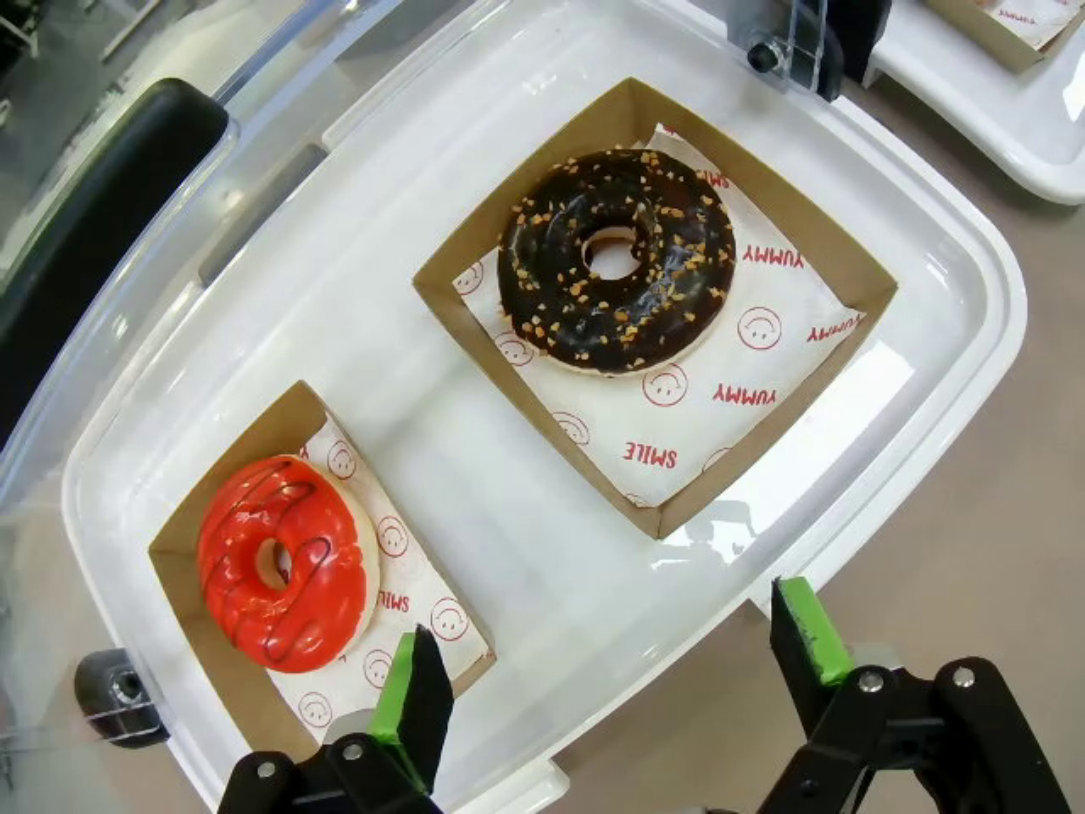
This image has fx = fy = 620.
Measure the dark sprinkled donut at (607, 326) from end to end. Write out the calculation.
True size: about 9.1 cm
Endpoints: (499, 262), (733, 262)
Size in pixels = 733 - 499 = 234 px
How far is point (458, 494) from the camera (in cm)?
25.5
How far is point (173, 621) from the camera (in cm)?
26.7
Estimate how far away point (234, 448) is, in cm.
25.6
